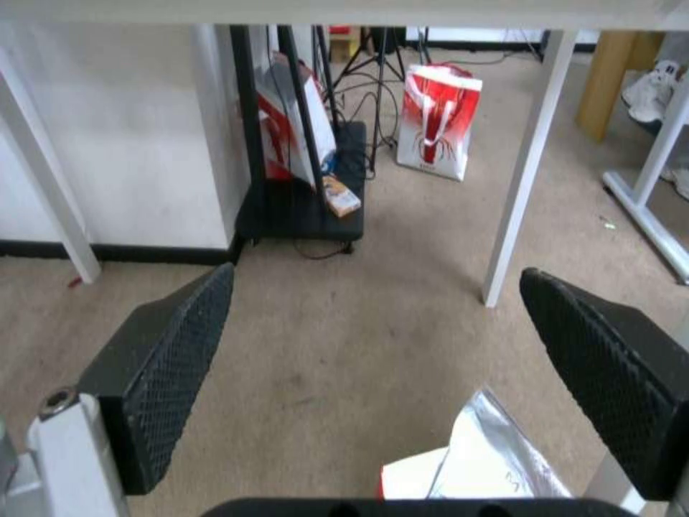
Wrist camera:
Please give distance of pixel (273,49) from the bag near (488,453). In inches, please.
approximately 45.5in
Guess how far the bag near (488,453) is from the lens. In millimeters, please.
approximately 492mm
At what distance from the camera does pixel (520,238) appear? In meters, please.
approximately 1.214m
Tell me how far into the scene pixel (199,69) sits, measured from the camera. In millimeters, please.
approximately 859mm
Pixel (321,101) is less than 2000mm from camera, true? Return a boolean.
true
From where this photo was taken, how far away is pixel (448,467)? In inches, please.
approximately 18.0in
